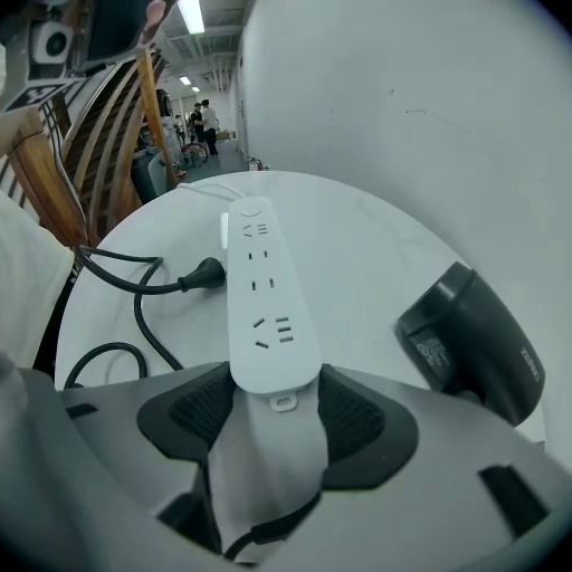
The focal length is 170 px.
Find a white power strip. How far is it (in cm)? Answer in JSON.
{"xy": [275, 356], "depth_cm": 8.5}
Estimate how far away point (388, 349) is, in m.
0.12
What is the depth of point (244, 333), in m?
0.09
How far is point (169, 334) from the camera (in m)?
0.12
